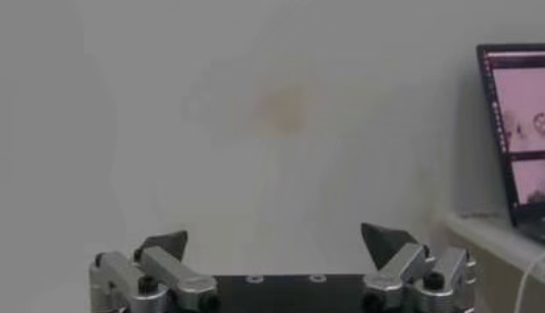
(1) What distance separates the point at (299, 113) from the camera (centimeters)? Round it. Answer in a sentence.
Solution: Along the camera's viewing axis, the point at (299, 113) is 61 centimeters out.
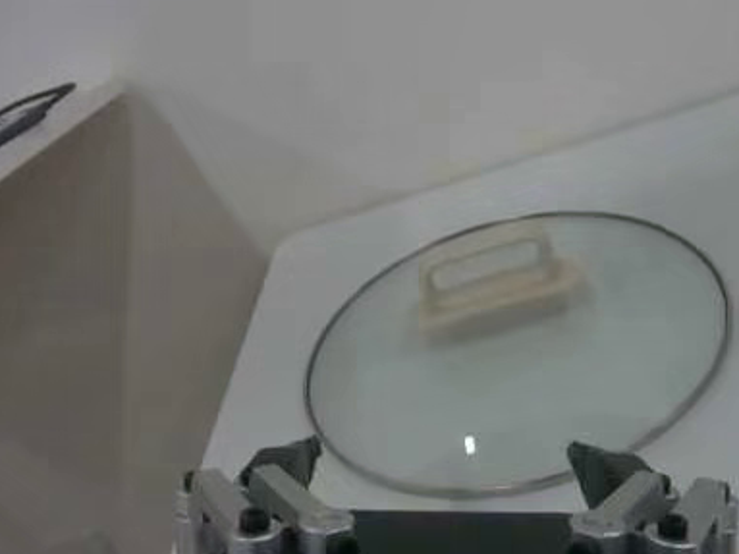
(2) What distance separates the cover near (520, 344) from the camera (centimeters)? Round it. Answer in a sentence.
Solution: Along the camera's viewing axis, the cover near (520, 344) is 40 centimeters out.
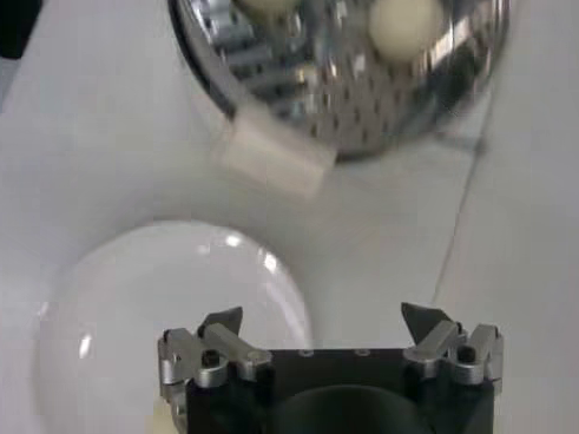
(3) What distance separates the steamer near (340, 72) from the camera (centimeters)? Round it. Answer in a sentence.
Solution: Along the camera's viewing axis, the steamer near (340, 72) is 38 centimeters out.
